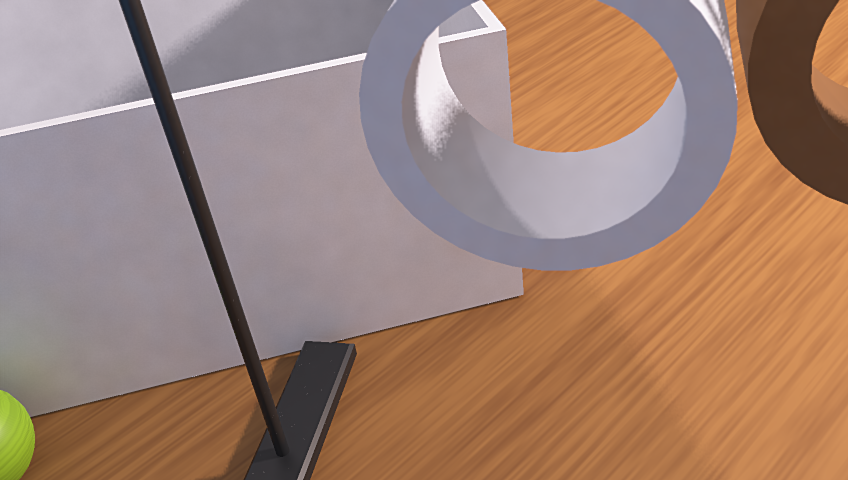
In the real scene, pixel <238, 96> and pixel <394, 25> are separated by 20 cm, point to point.
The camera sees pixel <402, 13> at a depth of 22 cm.
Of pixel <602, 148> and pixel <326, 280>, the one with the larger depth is pixel <326, 280>.
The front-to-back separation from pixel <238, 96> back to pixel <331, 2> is 28 cm.
